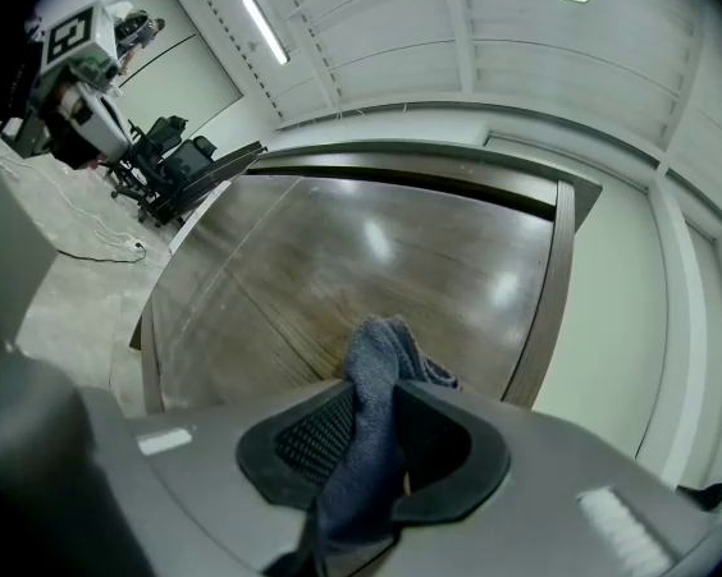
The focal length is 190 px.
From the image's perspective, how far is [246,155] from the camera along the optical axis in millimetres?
2013

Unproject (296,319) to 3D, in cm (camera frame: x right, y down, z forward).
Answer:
(-5.7, 2.7, 16.5)

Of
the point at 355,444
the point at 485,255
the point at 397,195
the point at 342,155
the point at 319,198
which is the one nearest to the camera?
the point at 355,444

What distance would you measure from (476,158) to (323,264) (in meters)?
0.212

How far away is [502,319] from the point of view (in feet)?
0.332

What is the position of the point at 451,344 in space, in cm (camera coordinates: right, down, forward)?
(5.6, 3.5, 10.8)

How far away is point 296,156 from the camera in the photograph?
370 millimetres

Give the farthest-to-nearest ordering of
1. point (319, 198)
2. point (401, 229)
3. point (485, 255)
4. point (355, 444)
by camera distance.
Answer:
1. point (319, 198)
2. point (401, 229)
3. point (485, 255)
4. point (355, 444)

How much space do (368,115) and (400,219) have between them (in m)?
2.605

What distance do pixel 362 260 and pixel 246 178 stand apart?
1.688 ft

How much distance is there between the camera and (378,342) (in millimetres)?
108

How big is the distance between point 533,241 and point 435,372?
12.4 cm

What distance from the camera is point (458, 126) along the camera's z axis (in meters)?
1.152

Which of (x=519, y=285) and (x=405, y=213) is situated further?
(x=405, y=213)

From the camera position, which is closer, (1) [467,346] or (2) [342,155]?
(1) [467,346]

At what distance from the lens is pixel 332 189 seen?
0.243m

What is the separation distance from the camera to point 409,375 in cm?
10.3

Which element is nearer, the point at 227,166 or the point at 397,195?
the point at 397,195

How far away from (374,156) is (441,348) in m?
0.268

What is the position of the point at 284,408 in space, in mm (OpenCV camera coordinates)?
(-30, 47, 66)

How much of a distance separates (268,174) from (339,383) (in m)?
0.485

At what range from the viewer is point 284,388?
139 mm

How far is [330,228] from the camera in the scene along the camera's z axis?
0.669ft
